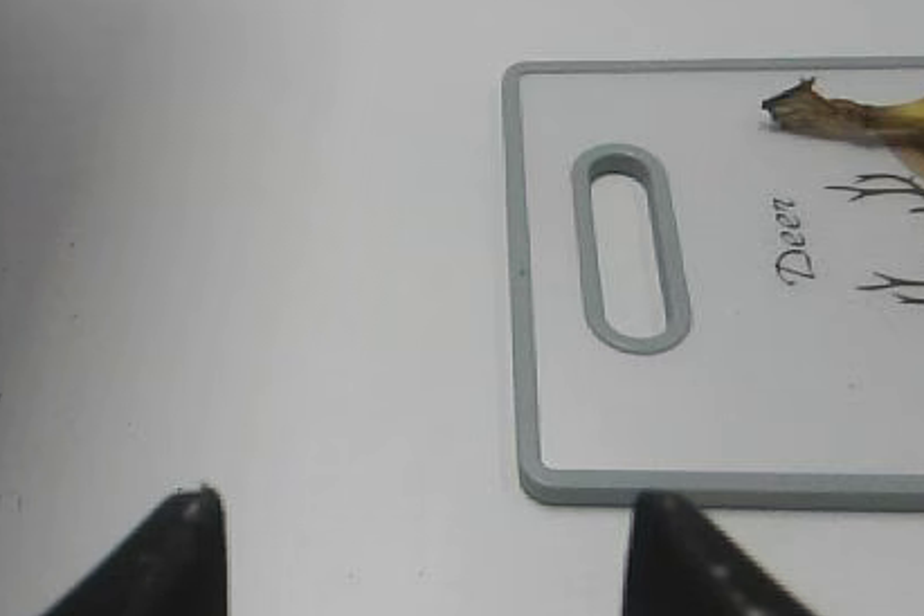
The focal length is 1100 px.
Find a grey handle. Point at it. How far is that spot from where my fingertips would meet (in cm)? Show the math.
Where the fingertips would meet: pixel (424, 577), depth ≈ 12.0 cm
Grey handle: pixel (614, 158), depth ≈ 47.7 cm
Forward = object depth - fingertip depth = 47.7 - 12.0 = 35.7 cm
Right of the fingertips ≈ 8.9 cm
Down from the fingertips ≈ -8.4 cm
Distance = √(forward² + right² + down²) = √(35.7² + 8.9² + (-8.4)²) = 37.7 cm
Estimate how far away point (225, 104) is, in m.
0.515
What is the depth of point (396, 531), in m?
0.372
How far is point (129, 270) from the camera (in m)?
0.452
